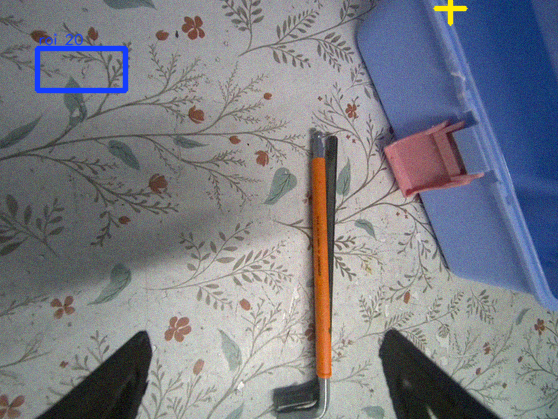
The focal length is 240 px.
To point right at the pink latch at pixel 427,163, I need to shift 14 cm right and 3 cm up.
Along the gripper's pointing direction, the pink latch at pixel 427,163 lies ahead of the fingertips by 13 cm.
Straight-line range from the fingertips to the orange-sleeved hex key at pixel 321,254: 10 cm.
